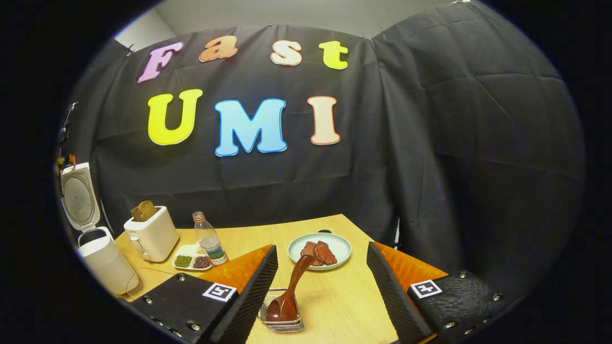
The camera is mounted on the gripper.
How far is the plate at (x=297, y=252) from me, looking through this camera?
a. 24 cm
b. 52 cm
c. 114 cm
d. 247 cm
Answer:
b. 52 cm
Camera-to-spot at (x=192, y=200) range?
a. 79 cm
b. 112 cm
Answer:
a. 79 cm
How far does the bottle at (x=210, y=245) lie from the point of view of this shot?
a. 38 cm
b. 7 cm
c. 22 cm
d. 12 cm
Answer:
a. 38 cm
